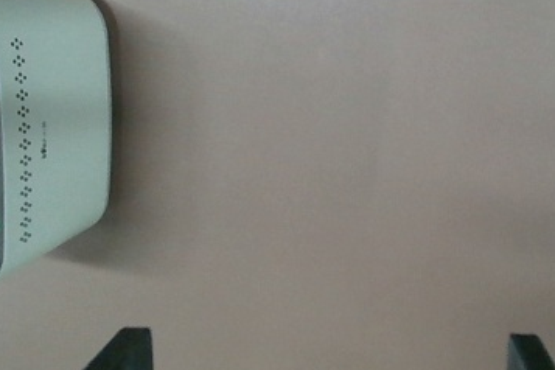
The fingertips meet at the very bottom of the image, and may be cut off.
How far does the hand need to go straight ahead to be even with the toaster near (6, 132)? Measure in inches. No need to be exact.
Approximately 12 inches
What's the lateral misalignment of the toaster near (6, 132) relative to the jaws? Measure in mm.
270 millimetres left
